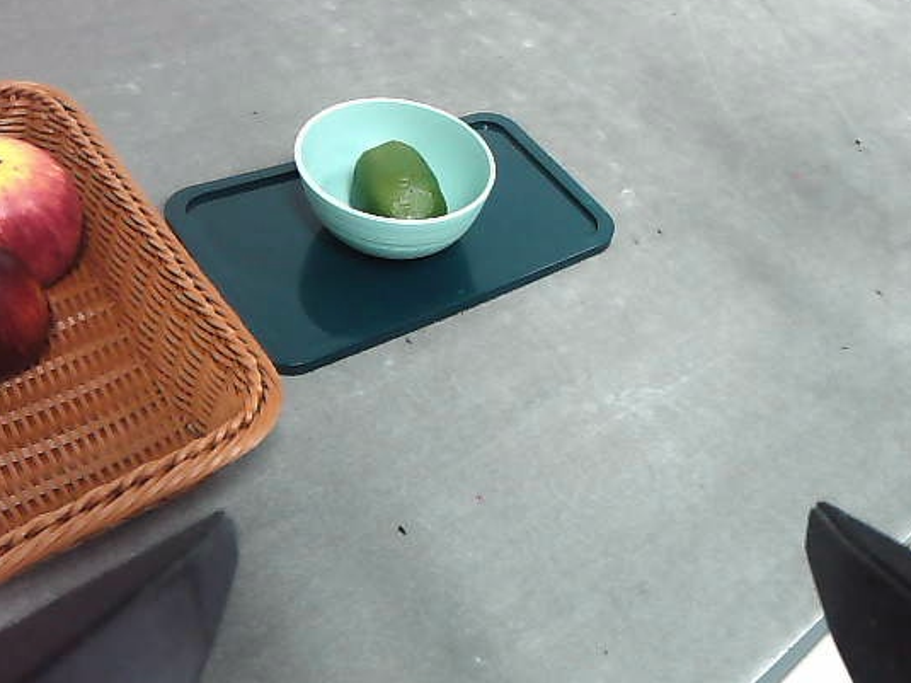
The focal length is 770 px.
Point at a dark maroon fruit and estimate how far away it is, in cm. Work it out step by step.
Pixel: (2, 314)
Endpoints: (10, 254), (10, 375)
Size in pixels = 375 − 254 = 121 px
True size ≈ 5.8 cm
Distance = focal length × true size ÷ size in pixels = 770 × 5.8 ÷ 121 = 36.9 cm
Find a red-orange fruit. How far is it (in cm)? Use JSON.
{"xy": [19, 208], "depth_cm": 38.1}
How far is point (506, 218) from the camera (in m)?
0.544
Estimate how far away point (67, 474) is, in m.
0.360
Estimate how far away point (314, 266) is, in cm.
48.2
